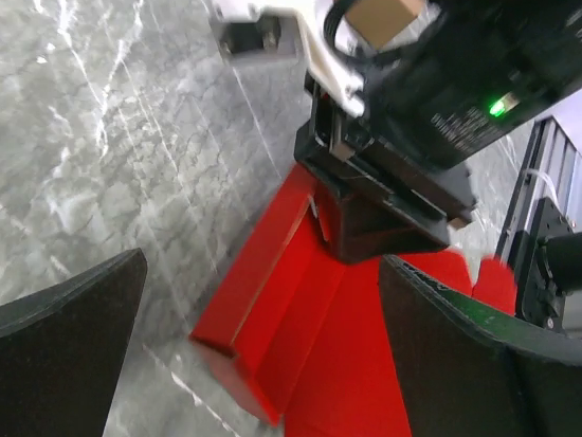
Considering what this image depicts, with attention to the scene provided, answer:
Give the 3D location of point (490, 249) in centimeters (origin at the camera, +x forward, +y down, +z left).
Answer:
(43.3, 3.2, -20.6)

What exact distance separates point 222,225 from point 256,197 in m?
0.03

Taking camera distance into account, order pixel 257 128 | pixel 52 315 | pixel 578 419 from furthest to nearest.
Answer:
1. pixel 257 128
2. pixel 52 315
3. pixel 578 419

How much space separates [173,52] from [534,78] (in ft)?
0.70

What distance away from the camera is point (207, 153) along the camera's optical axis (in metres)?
0.27

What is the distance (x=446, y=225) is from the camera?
22.0 centimetres

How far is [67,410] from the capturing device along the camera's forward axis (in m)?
0.10

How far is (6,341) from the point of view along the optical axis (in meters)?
0.07

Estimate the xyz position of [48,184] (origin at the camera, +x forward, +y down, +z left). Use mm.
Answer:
(203, -17, 123)

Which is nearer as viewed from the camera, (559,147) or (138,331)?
(138,331)

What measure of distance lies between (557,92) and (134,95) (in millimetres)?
216

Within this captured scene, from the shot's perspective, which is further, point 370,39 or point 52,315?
point 370,39

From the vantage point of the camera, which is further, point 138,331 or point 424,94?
point 138,331

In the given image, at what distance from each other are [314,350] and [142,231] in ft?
0.41

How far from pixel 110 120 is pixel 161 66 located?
56mm

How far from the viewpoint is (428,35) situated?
173 millimetres

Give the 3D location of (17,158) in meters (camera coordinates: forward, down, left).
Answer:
(0.198, -0.030, 0.136)

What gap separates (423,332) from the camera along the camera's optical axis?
104mm

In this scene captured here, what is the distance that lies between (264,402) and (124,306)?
10.7 cm

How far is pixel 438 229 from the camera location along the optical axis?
0.708 ft

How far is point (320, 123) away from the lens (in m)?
0.18

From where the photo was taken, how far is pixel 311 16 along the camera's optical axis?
0.16m

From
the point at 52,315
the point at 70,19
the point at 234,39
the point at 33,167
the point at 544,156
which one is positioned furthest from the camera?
the point at 544,156
